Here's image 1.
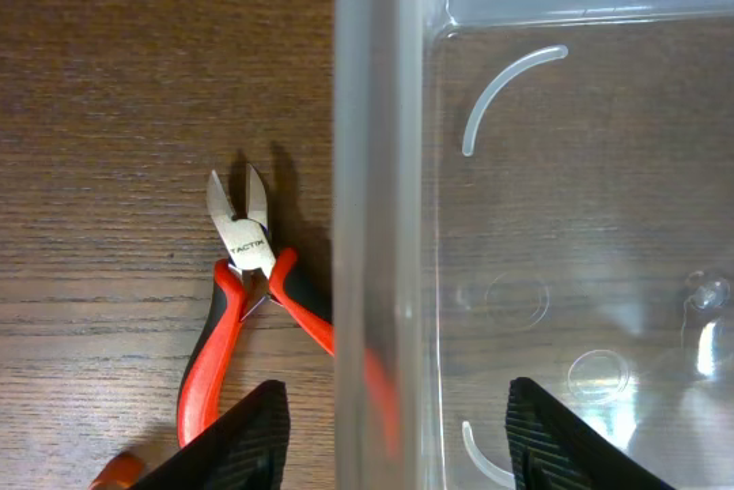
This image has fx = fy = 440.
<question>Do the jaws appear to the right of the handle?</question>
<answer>Yes.</answer>
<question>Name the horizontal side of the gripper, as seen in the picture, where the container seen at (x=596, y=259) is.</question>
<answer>Right.</answer>
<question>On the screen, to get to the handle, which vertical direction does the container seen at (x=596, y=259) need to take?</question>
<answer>Down.</answer>
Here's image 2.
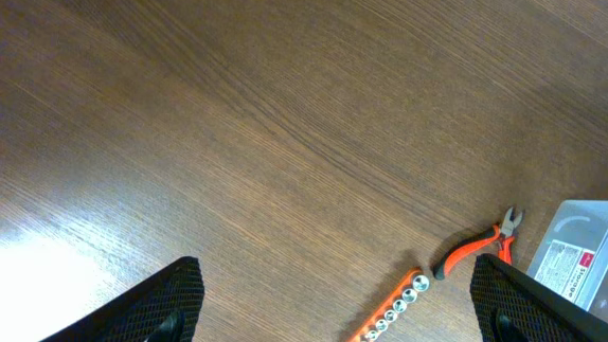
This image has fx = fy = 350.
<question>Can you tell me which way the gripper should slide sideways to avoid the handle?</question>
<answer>Left.</answer>
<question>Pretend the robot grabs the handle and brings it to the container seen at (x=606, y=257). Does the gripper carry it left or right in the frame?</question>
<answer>Right.</answer>
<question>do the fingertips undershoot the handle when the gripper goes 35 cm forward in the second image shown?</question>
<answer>No.</answer>
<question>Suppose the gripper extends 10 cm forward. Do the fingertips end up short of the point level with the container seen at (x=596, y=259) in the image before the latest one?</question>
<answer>No.</answer>
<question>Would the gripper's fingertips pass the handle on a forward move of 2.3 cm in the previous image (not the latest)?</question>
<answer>No.</answer>
